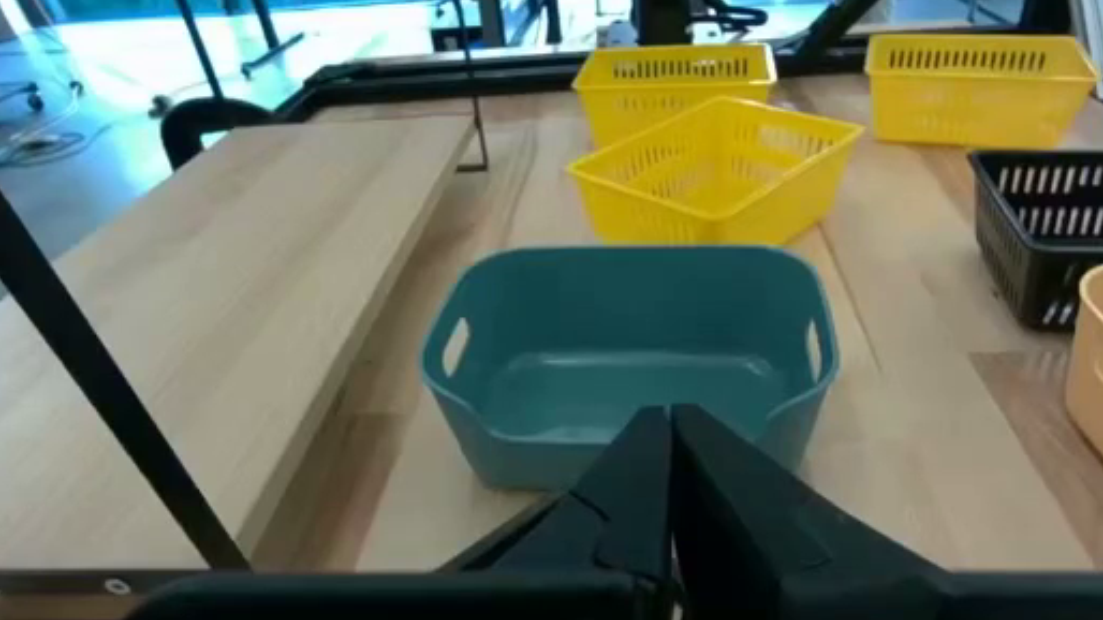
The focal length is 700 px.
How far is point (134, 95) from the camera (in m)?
3.87
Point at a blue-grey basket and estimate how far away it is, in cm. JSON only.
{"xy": [627, 363], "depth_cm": 34.3}
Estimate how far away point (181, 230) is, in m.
0.41
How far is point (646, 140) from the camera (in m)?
0.45
